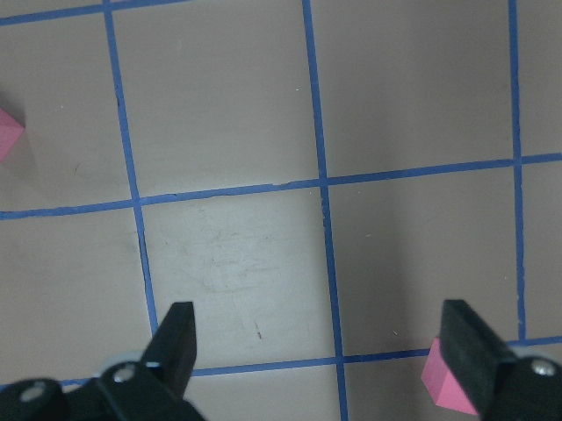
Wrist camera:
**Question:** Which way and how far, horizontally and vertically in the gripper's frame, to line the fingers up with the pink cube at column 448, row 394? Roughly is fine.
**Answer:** 0.17 meters right and 0.24 meters down

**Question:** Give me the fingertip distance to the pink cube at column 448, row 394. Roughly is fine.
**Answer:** Approx. 0.41 meters

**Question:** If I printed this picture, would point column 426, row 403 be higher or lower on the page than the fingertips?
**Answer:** Lower

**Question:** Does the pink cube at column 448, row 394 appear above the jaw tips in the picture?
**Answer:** No

